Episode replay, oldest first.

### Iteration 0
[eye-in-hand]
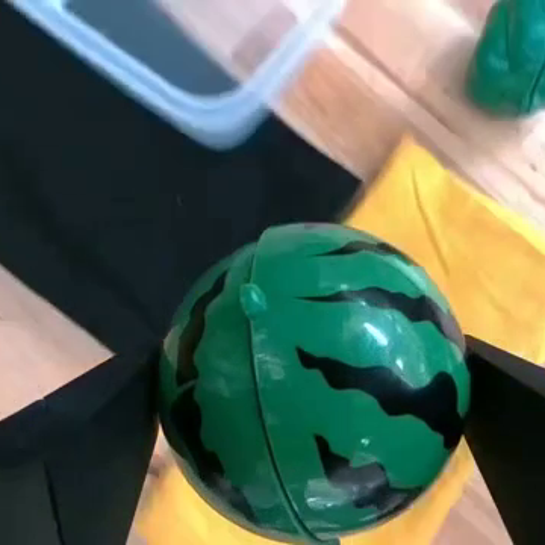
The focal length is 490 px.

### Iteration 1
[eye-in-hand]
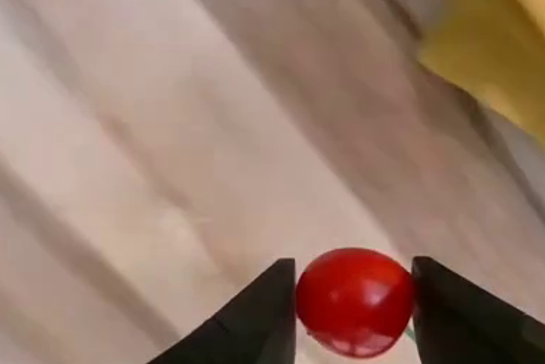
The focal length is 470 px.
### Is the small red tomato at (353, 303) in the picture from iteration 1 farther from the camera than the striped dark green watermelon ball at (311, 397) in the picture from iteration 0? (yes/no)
yes

